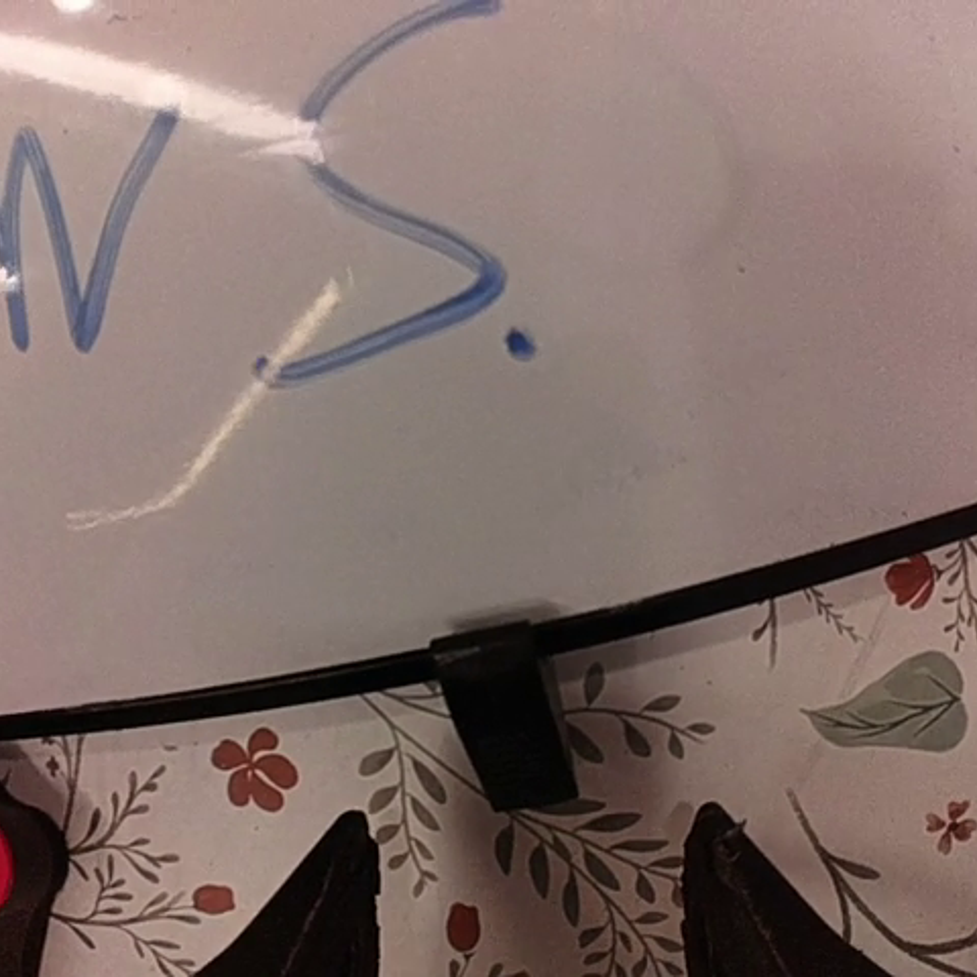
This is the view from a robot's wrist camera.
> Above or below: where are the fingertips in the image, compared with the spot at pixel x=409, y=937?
above
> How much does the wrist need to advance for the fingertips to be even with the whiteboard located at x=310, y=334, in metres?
0.012 m
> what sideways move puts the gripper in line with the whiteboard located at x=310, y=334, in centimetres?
left: 2.5 cm
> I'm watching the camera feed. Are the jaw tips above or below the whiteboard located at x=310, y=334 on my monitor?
below
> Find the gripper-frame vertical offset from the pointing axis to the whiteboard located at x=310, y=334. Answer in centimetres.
up: 7.1 cm
